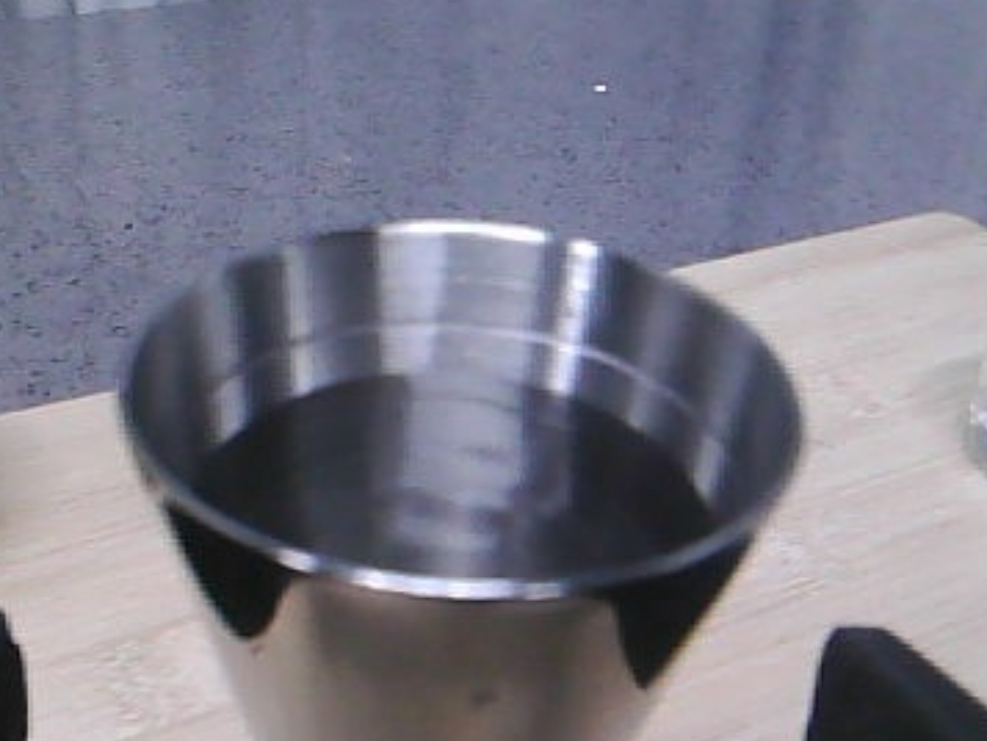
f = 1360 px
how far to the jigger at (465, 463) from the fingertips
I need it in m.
About 0.022 m straight-line.

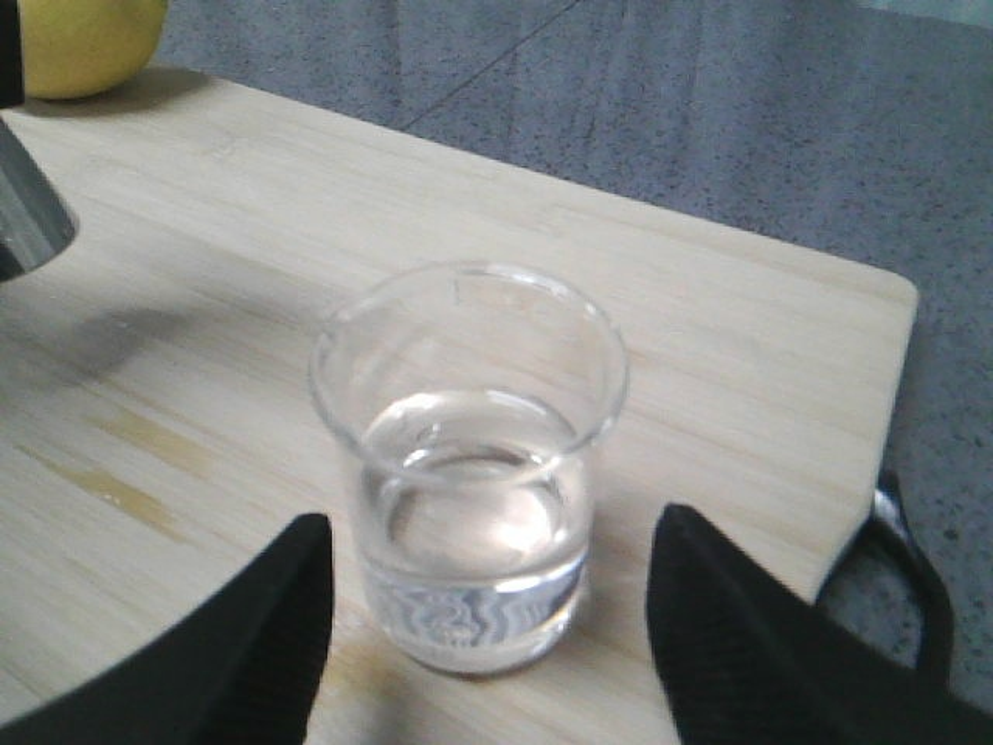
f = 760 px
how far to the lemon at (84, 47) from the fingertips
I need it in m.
About 0.276 m straight-line.

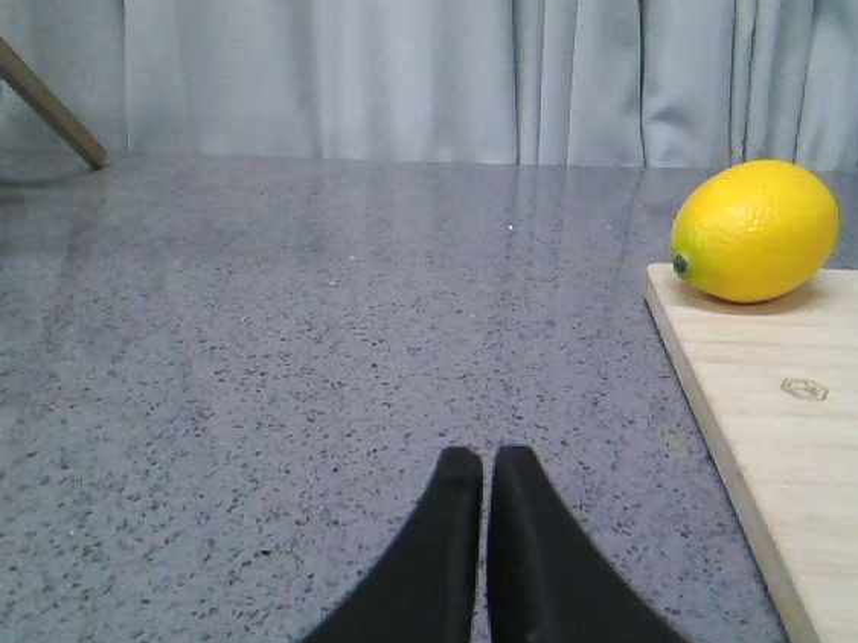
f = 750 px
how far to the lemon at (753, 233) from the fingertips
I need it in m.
About 0.261 m straight-line.

